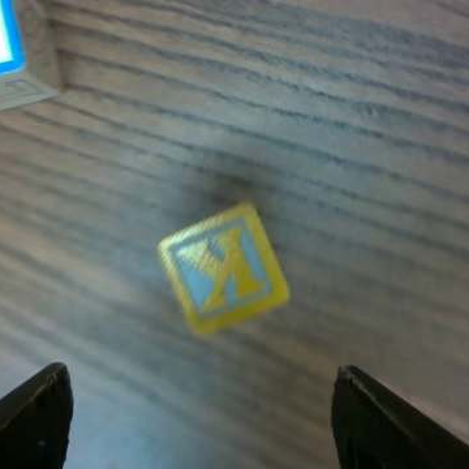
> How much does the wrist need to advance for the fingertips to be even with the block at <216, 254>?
2.2 in
